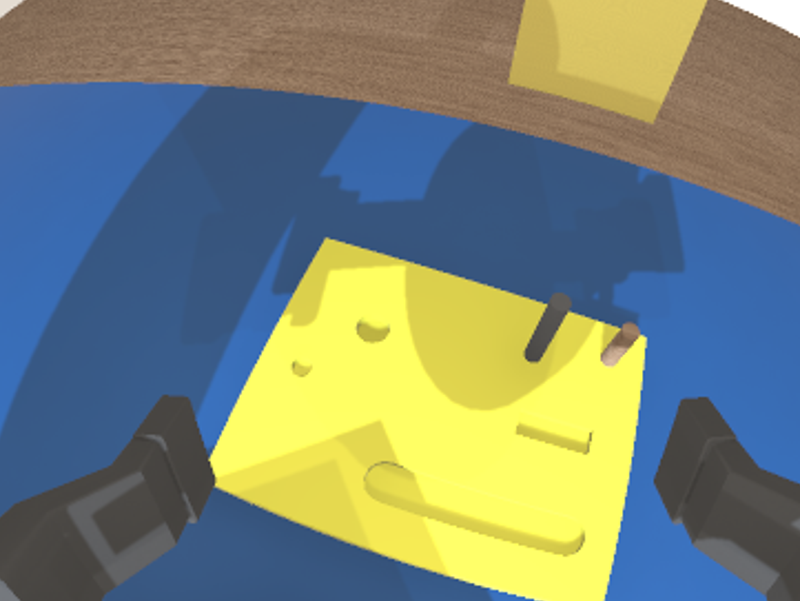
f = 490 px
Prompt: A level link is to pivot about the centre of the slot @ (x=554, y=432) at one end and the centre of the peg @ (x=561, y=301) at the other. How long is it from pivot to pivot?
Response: 30 mm

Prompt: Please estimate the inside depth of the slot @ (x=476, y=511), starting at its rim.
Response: 3 mm

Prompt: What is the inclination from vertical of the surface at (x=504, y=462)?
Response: 90°

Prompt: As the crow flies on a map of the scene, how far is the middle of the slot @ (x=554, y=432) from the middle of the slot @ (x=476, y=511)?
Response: 39 mm

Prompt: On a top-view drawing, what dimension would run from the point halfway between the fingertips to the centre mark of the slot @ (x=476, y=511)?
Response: 18 mm

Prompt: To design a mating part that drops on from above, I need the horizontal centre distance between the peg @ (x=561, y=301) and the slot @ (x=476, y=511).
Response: 61 mm

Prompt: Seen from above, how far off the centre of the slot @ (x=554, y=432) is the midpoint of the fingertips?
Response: 50 mm

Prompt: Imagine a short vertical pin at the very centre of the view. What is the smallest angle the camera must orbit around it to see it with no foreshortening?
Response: 57°

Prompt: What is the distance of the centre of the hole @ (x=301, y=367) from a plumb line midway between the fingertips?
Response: 61 mm

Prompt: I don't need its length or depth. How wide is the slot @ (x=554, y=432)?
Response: 10 mm

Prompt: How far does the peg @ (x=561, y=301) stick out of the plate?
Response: 36 mm

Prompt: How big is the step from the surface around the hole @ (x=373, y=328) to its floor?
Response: 5 mm

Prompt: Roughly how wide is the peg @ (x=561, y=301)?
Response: 7 mm

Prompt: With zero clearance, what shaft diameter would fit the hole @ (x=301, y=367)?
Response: 8 mm

